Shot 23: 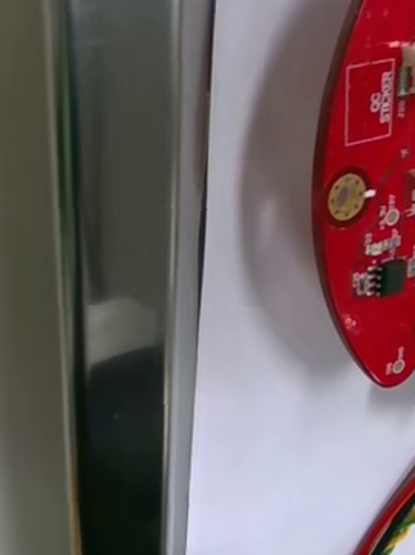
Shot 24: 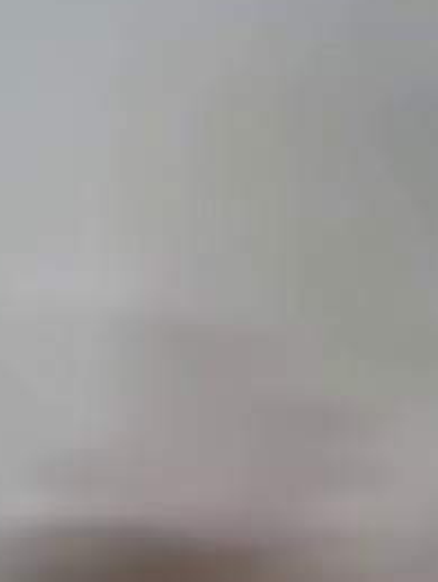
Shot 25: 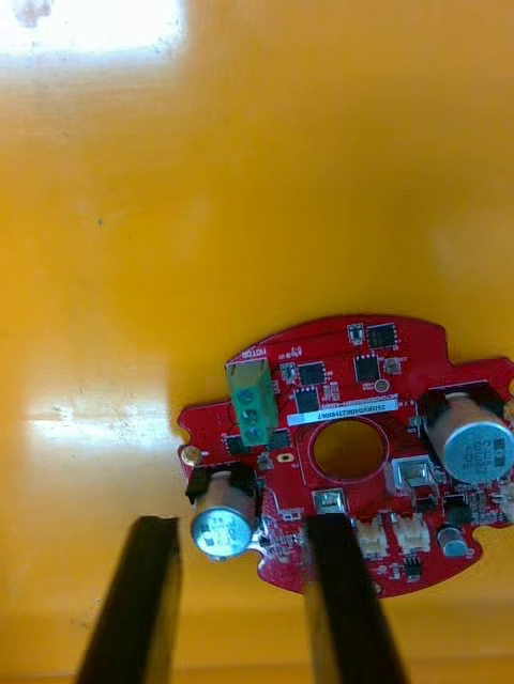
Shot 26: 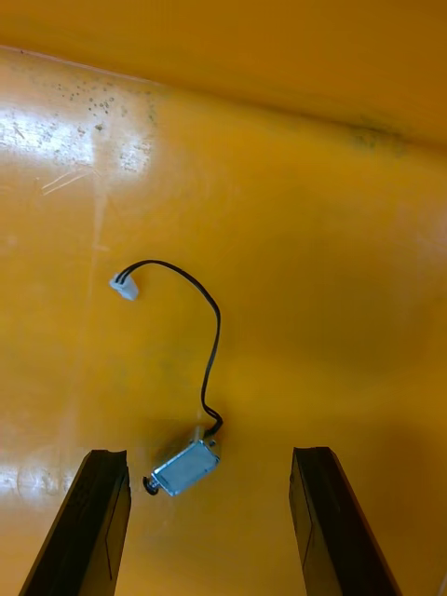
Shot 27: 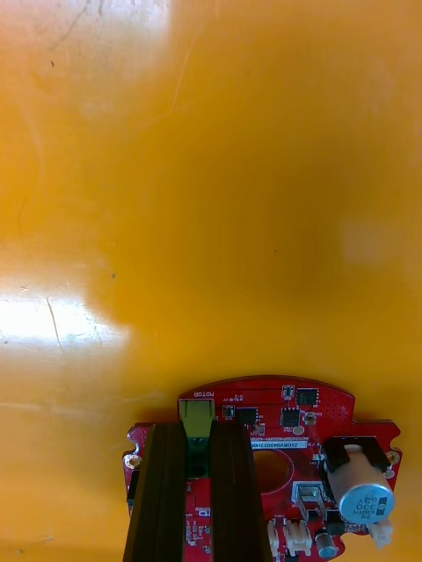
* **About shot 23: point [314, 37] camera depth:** 11.2 cm
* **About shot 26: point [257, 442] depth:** 12.8 cm
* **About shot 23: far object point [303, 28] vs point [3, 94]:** point [303, 28]
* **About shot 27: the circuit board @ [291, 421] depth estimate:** 10.5 cm
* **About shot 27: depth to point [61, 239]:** 8.1 cm
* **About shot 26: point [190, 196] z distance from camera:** 11.1 cm
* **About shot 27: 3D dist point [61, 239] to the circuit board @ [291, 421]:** 8.4 cm
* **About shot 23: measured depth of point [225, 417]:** 13.1 cm
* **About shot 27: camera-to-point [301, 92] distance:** 6.6 cm
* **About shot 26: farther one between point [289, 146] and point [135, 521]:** point [135, 521]
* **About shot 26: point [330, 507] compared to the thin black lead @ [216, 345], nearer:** point [330, 507]
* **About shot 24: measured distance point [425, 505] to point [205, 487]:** 3.5 cm
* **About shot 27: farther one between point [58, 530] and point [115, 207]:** point [58, 530]
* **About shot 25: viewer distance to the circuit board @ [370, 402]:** 10.9 cm
